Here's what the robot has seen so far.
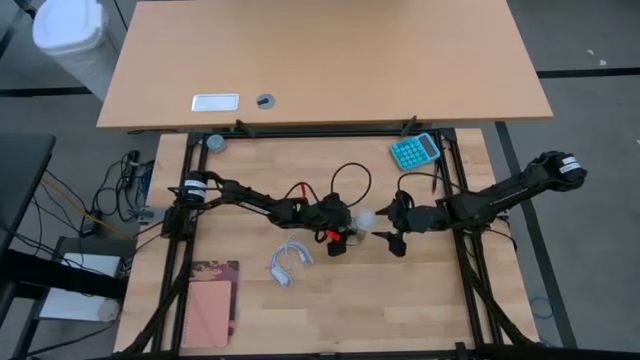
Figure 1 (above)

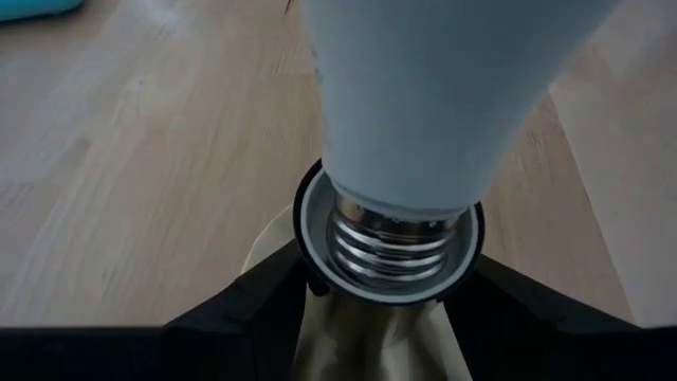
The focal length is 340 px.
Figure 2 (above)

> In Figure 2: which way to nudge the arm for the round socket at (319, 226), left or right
Left
